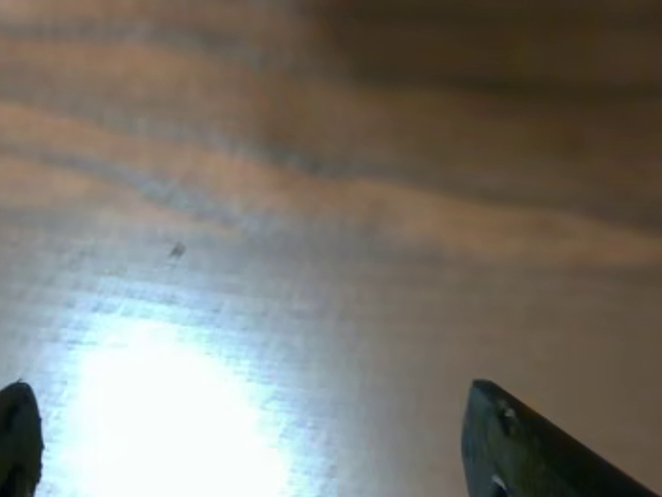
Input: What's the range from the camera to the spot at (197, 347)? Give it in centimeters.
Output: About 17.7 cm.
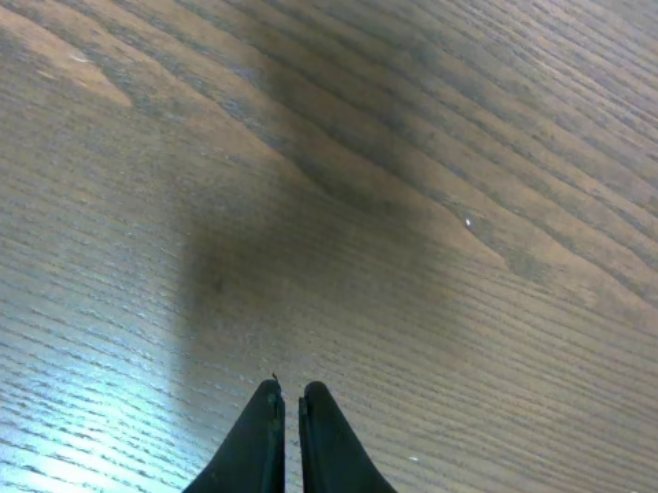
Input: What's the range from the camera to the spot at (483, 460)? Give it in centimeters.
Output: About 18.1 cm.
